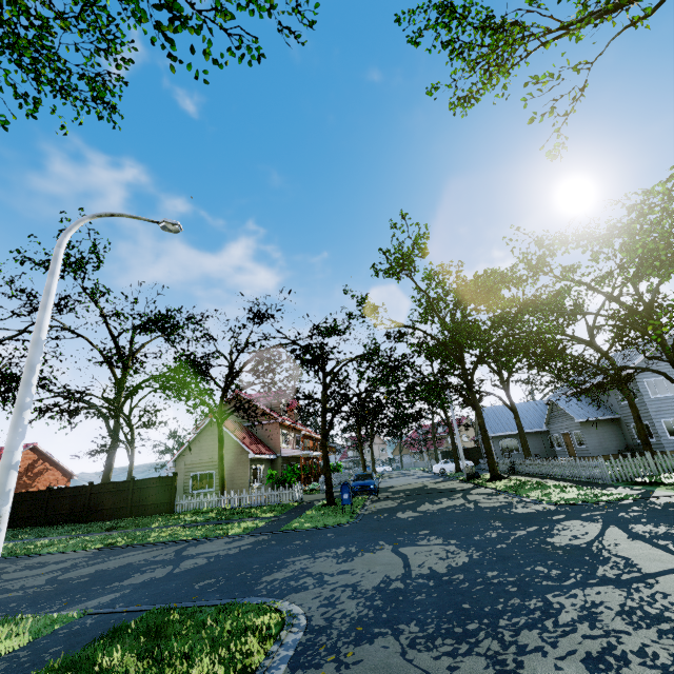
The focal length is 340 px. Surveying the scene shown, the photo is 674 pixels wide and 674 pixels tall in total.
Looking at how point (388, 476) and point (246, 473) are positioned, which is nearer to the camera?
point (246, 473)

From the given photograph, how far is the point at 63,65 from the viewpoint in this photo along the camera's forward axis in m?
16.4

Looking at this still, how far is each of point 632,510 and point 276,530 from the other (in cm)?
1149

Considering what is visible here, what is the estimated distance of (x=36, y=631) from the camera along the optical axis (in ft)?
17.3

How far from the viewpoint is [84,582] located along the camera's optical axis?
8305 mm

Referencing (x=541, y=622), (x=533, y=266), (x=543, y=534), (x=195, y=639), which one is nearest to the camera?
(x=541, y=622)

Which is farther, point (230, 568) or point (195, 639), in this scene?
point (230, 568)

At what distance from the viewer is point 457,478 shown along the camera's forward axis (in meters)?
29.5

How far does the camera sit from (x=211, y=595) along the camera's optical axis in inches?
252

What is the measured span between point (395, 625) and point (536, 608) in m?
1.90

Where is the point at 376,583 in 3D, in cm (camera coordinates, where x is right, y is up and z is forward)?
(71, -443, 604)

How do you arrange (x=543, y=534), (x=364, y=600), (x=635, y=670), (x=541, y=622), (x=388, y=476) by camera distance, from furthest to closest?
(x=388, y=476) → (x=543, y=534) → (x=364, y=600) → (x=541, y=622) → (x=635, y=670)

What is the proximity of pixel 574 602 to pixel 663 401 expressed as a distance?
96.3 feet

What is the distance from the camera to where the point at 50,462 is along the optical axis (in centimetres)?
3481

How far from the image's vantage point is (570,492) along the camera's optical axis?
13.8 m

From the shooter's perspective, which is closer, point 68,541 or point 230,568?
point 230,568

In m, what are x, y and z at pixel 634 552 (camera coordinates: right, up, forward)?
(5.48, -3.97, 6.21)

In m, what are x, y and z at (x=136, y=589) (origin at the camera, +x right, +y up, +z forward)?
(-4.36, -5.48, 7.32)

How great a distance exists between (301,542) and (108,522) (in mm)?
16452

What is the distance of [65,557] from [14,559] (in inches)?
108

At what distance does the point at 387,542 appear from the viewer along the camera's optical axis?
29.5 feet

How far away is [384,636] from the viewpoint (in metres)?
4.19

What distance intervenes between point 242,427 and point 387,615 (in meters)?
27.5
